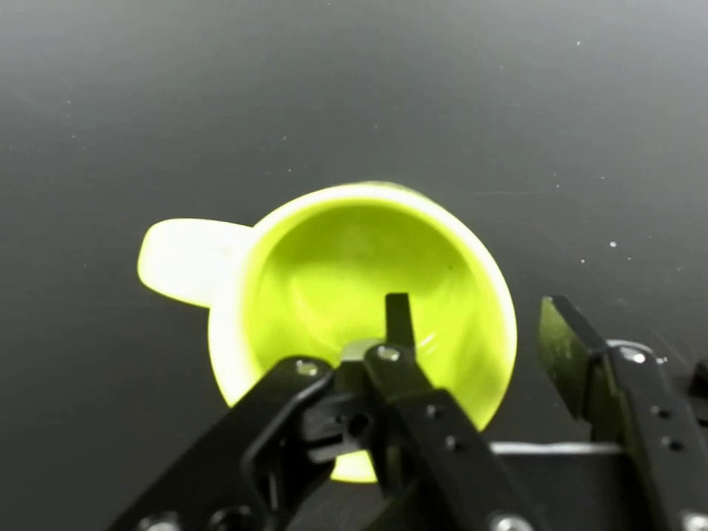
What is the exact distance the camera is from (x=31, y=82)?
0.242 meters

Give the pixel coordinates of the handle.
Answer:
[184, 259]

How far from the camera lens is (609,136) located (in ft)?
0.742

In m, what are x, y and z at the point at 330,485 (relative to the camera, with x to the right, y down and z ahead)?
(-0.011, 0.108, 0.267)

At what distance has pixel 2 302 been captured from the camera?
0.857ft

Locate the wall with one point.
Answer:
(505, 324)

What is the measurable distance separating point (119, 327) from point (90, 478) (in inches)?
3.18

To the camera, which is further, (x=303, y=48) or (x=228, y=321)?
(x=303, y=48)

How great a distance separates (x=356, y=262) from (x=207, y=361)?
0.103 metres

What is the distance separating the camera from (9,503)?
28.1cm

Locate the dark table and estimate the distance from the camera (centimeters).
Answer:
(18, 414), 27.1 centimeters

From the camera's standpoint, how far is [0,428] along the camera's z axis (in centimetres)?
27.4

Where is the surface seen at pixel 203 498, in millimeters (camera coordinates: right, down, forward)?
(-23, 35, 83)

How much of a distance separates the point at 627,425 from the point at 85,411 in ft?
0.831

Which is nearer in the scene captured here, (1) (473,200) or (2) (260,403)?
(2) (260,403)

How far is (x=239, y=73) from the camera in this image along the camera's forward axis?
234 mm

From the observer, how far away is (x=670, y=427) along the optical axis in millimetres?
90

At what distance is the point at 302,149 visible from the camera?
0.238m

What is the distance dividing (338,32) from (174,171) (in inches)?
3.67

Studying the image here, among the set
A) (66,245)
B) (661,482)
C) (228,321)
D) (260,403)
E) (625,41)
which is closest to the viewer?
(661,482)

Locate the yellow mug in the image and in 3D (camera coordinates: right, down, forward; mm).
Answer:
(343, 287), at (-4, 8, 201)
